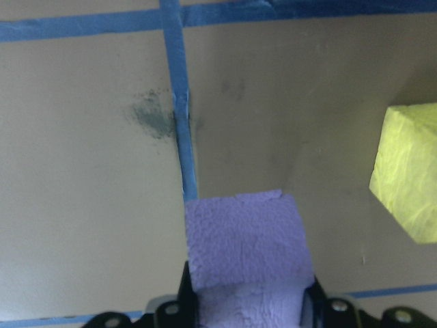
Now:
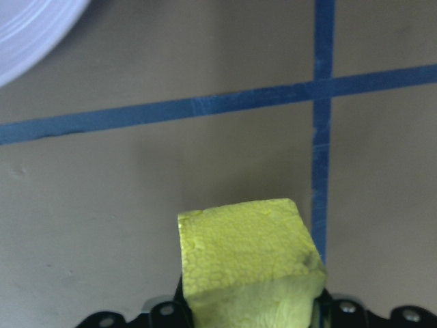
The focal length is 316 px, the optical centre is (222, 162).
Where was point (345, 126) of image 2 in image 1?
out of view
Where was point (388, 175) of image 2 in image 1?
out of view
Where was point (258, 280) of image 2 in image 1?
moved
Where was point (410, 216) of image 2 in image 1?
out of view
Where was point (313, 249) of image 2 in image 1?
moved
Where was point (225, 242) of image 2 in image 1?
moved
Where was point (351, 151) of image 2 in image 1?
out of view
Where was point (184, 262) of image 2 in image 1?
moved
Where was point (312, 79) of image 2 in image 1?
out of view
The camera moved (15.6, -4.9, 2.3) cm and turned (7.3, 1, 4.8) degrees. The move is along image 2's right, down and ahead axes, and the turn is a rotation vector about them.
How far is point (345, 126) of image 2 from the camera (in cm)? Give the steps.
Match in image 1: out of view, so can't triangulate
Depth: about 17.7 cm
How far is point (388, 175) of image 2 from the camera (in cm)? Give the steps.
Match in image 1: out of view, so can't triangulate
Depth: about 19.3 cm
